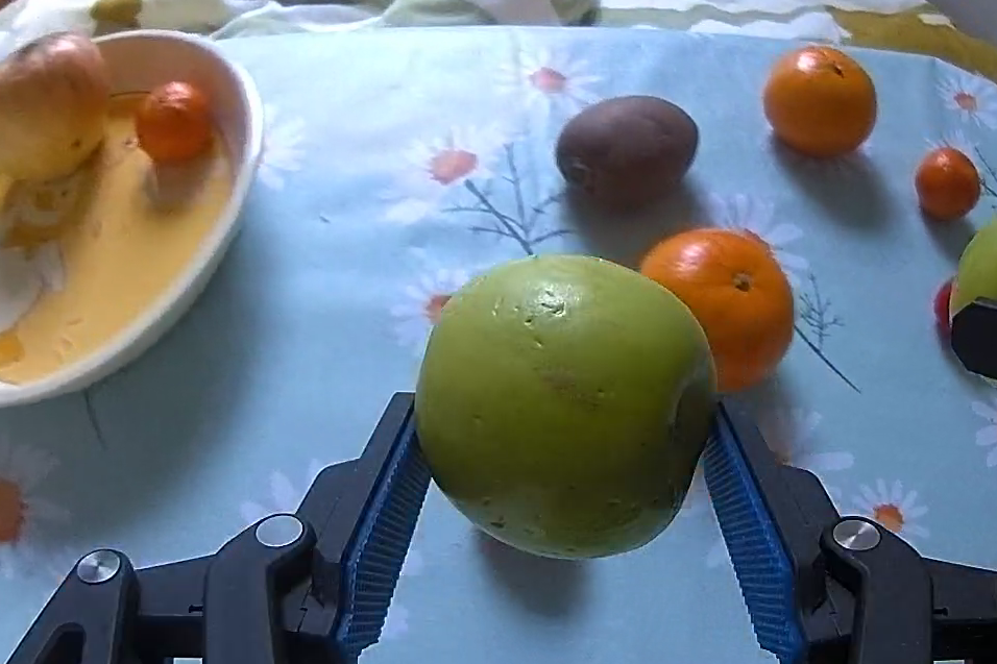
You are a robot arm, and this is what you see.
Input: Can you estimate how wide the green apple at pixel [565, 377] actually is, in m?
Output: 0.048 meters
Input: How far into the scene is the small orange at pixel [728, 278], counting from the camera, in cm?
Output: 20.5 centimeters
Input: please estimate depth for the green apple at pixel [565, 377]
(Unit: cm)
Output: 9.0 centimeters
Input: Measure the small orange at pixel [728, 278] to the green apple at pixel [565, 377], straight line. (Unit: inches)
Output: 5.0 inches
